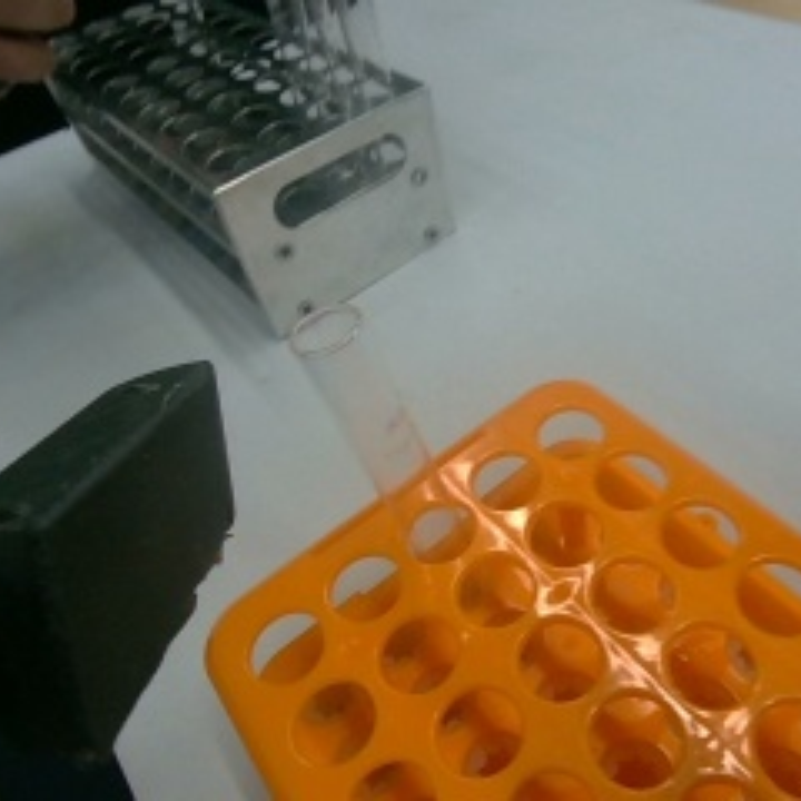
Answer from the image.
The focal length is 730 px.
- width (the test tube @ (x=328, y=342)): 13 millimetres
- distant one of the test tube @ (x=328, y=342), the orange plastic rack: the orange plastic rack
